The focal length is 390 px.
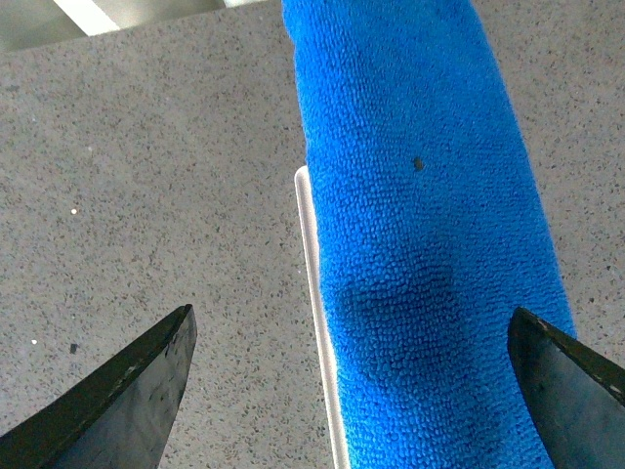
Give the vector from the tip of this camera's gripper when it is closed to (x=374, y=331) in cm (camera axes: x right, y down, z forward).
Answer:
(0.9, 0.4, 0.8)

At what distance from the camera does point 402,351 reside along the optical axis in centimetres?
10.8

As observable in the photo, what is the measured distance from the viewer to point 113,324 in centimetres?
29.1

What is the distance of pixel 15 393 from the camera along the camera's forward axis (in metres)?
0.289

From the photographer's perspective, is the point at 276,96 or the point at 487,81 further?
the point at 276,96

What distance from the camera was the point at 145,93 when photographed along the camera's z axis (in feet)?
1.106

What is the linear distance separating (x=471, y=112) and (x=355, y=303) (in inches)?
3.76

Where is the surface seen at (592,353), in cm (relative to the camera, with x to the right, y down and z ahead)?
(6.0, 2.4, 8.2)

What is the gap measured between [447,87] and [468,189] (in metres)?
0.043

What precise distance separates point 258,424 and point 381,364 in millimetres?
184

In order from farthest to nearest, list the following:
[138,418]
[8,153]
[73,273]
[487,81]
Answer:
[8,153] > [73,273] > [487,81] > [138,418]

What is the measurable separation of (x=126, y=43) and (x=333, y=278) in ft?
1.153

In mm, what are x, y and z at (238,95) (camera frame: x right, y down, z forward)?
(-62, -121, 324)

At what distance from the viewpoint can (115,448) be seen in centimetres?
6.7

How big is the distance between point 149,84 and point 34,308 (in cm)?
20.8

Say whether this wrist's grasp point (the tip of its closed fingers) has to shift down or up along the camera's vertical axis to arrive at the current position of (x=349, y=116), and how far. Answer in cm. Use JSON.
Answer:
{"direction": "up", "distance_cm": 6.2}

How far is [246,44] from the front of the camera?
1.103 feet

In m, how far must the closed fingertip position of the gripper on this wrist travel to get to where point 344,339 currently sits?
0.014

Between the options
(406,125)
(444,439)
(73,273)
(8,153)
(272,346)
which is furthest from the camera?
(8,153)

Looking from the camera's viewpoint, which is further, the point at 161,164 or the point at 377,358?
the point at 161,164

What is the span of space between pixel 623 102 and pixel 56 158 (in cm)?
45.3

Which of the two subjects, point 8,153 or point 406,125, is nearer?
point 406,125

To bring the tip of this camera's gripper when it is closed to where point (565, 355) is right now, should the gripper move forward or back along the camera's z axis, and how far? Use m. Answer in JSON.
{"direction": "back", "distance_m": 0.021}

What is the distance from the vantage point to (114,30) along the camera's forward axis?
35.9cm

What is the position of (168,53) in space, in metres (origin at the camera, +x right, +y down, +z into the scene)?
(-0.128, -0.167, 0.345)

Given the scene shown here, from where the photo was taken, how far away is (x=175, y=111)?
0.328 meters

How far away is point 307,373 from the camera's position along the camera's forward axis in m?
0.263
